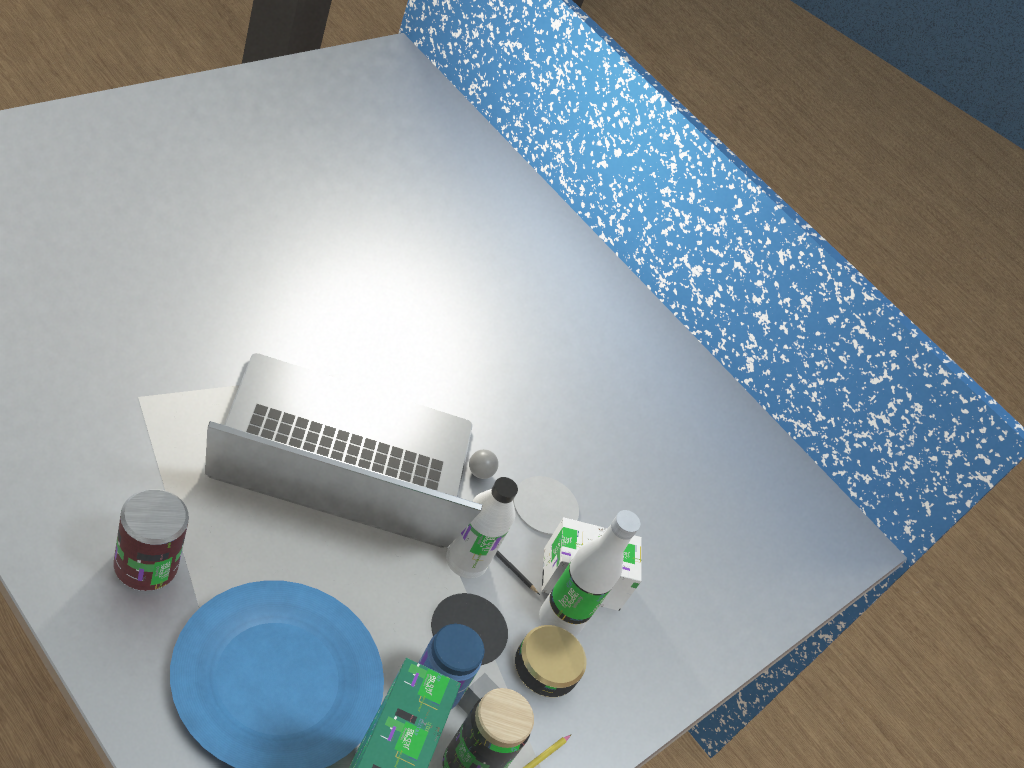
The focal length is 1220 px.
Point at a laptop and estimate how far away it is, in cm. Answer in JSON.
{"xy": [350, 438], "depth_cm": 164.8}
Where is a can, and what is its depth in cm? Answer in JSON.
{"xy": [150, 539], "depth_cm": 134.7}
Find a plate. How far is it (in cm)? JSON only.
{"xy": [276, 676], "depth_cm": 140.4}
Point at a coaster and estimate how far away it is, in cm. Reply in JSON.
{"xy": [544, 504], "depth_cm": 169.2}
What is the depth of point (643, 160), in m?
1.98
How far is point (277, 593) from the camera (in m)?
1.46
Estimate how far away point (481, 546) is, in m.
1.52
